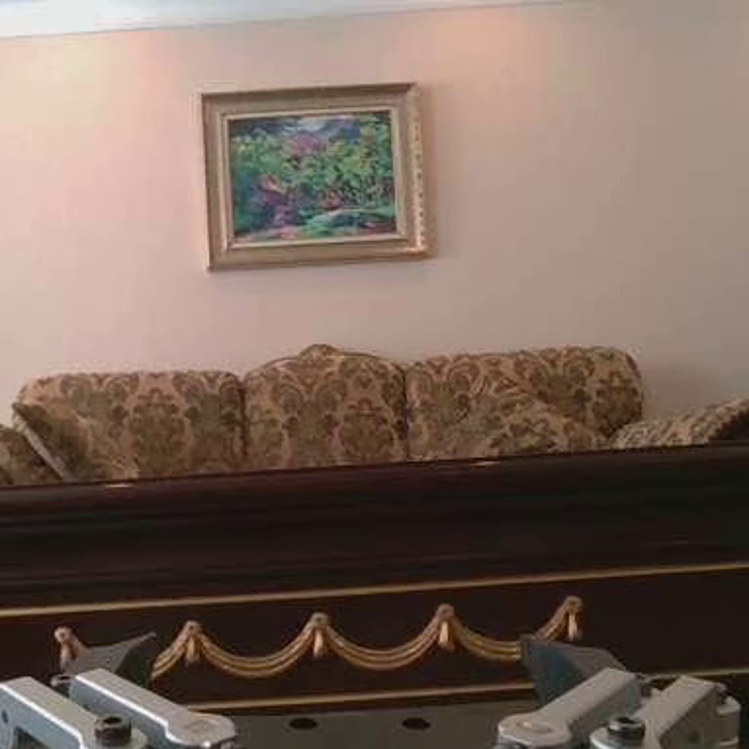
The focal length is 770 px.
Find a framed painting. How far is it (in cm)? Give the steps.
Position in the image: (309, 167)
Endpoints: (207, 181), (420, 170)
Apparent size = sqrt((420 - 207)^2 + (181 - 170)^2) = 213 px
True size ≈ 73.3 cm
Depth = focal length * true size / apparent size = 770 * 73.3 / 213 = 265.0 cm
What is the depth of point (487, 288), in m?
2.61
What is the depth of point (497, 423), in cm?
213.5
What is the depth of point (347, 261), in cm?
262.2
